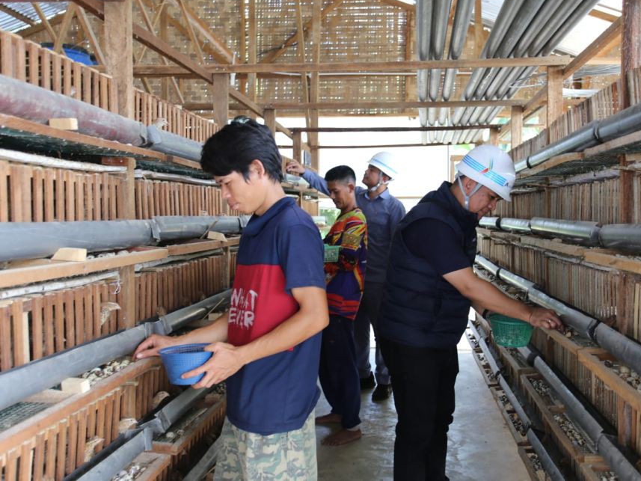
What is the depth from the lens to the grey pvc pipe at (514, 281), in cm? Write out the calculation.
Edge pixels: (498, 272), (532, 288)
Actual size across the view ≈ 31.1 cm
Apparent size = sqrt((532 - 498)^2 + (288 - 272)^2) = 38 px
Focal length ≈ 530 px
Depth = focal length * actual size / apparent size = 530 * 31.1 / 38 = 433.8 cm
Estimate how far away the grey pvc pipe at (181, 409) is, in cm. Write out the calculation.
Edge pixels: (157, 431), (205, 388)
Actual size across the view ≈ 32.5 cm
Apparent size = sqrt((205 - 157)^2 + (431 - 388)^2) = 64 px
Depth = focal length * actual size / apparent size = 530 * 32.5 / 64 = 269.1 cm
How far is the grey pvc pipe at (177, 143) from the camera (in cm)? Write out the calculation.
Edge pixels: (146, 135), (201, 153)
Actual size across the view ≈ 29.2 cm
Apparent size = sqrt((201 - 146)^2 + (153 - 135)^2) = 58 px
Depth = focal length * actual size / apparent size = 530 * 29.2 / 58 = 266.8 cm
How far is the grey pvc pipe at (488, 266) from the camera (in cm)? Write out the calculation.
Edge pixels: (475, 257), (499, 273)
Actual size across the view ≈ 32.8 cm
Apparent size = sqrt((499 - 475)^2 + (273 - 257)^2) = 29 px
Depth = focal length * actual size / apparent size = 530 * 32.8 / 29 = 599.4 cm
